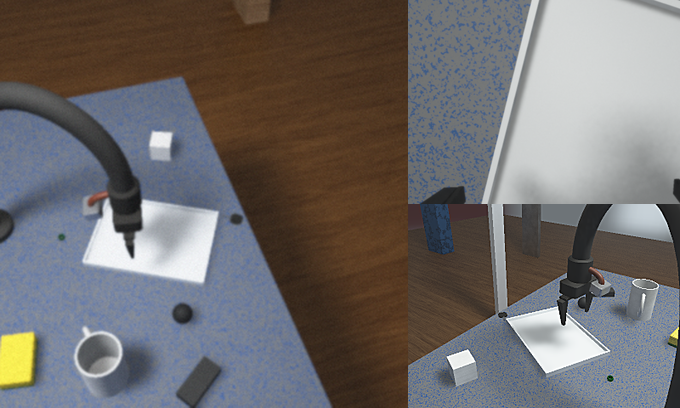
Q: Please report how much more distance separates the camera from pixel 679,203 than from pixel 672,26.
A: Approx. 0.9 inches.
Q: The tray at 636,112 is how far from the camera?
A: Approx. 6.2 inches.
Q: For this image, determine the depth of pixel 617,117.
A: Approx. 6.2 inches.
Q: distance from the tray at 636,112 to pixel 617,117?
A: Approx. 0.5 inches.
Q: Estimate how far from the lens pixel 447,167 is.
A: Approx. 7.1 inches.
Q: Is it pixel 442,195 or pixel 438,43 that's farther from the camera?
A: Pixel 438,43.
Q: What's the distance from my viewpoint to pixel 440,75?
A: Approx. 6.6 inches.
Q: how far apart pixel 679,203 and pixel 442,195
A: Approx. 6.1 inches.
